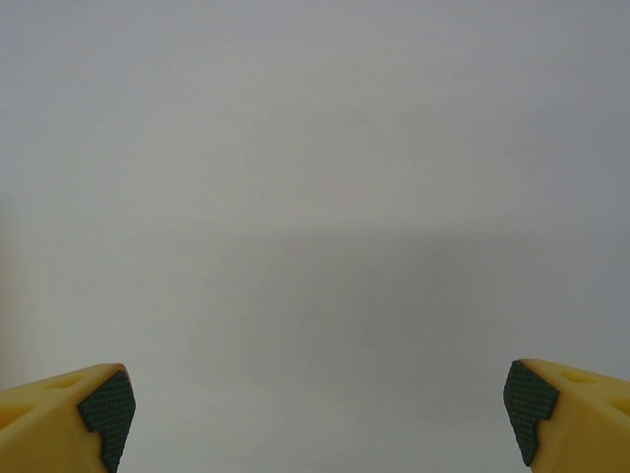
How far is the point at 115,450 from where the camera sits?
3.44 inches

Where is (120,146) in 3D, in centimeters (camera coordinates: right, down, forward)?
(-13.6, -6.2, 26.5)

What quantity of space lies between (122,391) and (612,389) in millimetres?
105

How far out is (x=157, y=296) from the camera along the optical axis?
0.702 ft

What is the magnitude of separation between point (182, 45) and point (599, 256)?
320mm

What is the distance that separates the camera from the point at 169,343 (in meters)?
0.20

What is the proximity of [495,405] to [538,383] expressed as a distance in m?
0.11

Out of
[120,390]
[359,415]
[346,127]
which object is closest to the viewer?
[120,390]

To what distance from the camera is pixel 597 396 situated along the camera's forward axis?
0.232ft

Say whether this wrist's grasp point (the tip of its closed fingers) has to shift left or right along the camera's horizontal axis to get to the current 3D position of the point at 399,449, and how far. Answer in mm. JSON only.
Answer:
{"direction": "right", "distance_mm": 35}

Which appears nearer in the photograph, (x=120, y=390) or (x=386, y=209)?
(x=120, y=390)

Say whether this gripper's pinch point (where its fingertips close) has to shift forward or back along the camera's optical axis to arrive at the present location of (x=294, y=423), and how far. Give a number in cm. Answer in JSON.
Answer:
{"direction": "forward", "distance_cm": 8.5}

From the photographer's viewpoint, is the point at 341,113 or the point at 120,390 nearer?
the point at 120,390

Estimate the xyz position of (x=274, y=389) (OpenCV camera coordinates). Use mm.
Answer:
(-21, 74, 186)

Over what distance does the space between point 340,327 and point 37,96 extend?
29.5cm

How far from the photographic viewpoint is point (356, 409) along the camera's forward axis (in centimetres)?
17.8

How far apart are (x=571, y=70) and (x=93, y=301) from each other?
13.07 inches

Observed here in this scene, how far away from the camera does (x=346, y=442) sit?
0.566ft

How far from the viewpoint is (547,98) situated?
24.4 centimetres

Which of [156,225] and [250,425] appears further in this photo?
[156,225]

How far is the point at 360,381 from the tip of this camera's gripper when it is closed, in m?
0.10

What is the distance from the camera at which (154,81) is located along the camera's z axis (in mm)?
290

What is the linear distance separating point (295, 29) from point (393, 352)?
0.822 feet

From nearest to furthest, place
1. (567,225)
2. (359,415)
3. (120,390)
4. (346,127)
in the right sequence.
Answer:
(120,390) → (359,415) → (567,225) → (346,127)

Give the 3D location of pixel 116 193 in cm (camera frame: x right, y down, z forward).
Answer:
(-13.0, -2.7, 24.8)

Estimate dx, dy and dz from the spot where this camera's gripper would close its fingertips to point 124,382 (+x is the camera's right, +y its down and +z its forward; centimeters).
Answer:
(-4.7, -0.1, -0.3)

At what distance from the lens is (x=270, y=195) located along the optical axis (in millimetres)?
235
